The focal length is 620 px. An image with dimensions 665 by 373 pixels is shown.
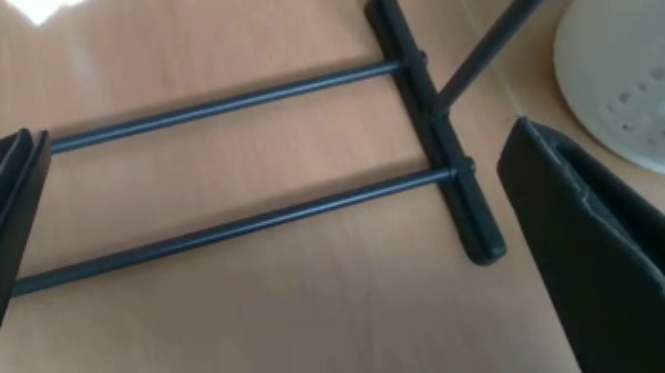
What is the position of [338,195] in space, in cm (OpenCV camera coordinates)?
(0.4, 1.1, 81.0)

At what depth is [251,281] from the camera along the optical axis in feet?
2.48

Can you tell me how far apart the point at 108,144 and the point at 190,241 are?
17.4 centimetres

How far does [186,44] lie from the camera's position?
851 millimetres

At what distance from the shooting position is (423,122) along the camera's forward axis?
86.5cm

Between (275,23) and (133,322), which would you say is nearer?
(133,322)

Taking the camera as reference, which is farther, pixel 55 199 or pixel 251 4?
pixel 251 4

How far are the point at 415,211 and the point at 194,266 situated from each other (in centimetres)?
29.7

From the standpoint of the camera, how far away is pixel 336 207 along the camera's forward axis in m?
0.80

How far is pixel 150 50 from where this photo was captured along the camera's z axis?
2.741ft

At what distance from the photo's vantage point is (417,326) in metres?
0.78

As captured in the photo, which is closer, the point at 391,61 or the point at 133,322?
the point at 133,322

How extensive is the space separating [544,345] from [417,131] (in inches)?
12.24

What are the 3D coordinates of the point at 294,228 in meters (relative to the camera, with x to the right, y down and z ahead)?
(-0.051, 0.052, 0.792)

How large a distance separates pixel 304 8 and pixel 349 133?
8.21 inches

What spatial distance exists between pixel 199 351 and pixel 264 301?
9.7 cm

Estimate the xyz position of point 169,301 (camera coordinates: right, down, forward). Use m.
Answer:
(-0.197, 0.139, 0.726)

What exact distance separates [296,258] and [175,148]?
0.21 m

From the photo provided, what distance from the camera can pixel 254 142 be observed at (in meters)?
0.82

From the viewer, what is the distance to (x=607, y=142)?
905 millimetres

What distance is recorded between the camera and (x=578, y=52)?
87.5 centimetres
